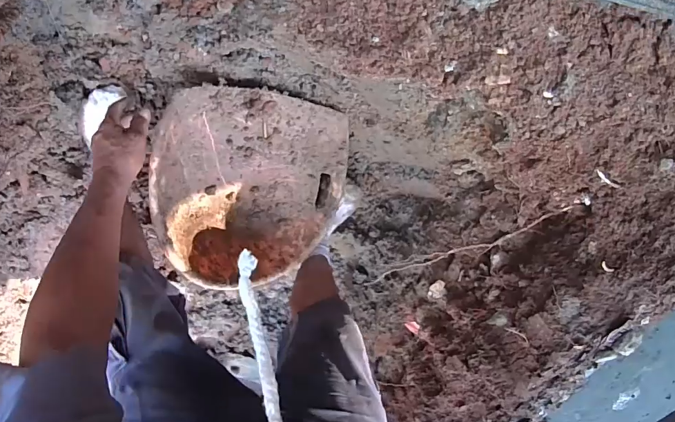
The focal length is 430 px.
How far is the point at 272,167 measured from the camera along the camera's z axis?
0.904 m

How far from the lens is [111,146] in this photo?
17.04 inches

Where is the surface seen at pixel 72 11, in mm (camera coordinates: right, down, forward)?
(-421, -305, 526)

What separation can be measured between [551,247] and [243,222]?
0.653 metres

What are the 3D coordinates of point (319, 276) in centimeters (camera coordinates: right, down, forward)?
(-3.7, 14.1, 91.0)

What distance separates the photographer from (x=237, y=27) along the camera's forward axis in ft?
2.083

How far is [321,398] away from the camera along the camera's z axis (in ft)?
1.936

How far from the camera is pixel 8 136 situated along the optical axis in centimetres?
58.4

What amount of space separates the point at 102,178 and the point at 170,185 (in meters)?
0.360

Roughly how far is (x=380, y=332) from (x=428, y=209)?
0.334m

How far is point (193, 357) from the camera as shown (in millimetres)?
523

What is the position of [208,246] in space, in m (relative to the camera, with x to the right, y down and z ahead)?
(-0.277, 0.081, 0.898)

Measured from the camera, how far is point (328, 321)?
75.9 cm

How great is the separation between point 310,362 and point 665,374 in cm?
61.1

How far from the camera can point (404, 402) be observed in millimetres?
869

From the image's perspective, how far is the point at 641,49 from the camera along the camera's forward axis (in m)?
0.432

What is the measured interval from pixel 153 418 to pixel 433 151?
0.642 meters
